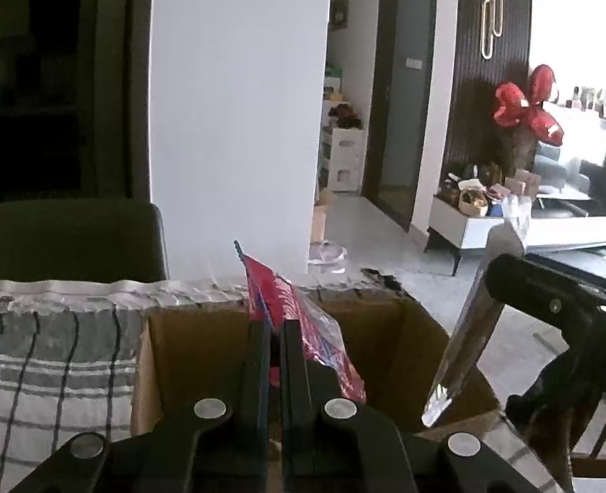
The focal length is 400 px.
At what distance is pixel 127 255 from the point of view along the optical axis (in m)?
0.64

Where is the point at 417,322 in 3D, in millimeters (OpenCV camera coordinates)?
(102, 68, 340)

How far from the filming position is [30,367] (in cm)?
39.3

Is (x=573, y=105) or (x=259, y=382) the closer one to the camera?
(x=259, y=382)

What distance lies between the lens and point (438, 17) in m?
2.24

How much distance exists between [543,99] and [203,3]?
2368mm

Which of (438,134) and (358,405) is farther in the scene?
(438,134)

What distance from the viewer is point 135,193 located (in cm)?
129.7

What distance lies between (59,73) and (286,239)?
110.4 cm

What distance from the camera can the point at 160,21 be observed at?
107.0 cm

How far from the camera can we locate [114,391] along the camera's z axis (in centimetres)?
39.3

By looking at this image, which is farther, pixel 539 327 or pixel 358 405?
pixel 539 327

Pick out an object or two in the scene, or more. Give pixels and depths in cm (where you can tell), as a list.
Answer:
- checked tablecloth (20, 373): 38.0 cm
- open cardboard box (414, 347): 34.3 cm
- red snack packet (304, 334)

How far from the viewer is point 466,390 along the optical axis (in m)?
0.27

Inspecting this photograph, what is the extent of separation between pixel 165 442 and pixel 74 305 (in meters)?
0.56

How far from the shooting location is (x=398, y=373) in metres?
0.37

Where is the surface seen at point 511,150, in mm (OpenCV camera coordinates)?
(1432, -635, 2396)

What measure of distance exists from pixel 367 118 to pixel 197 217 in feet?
8.25
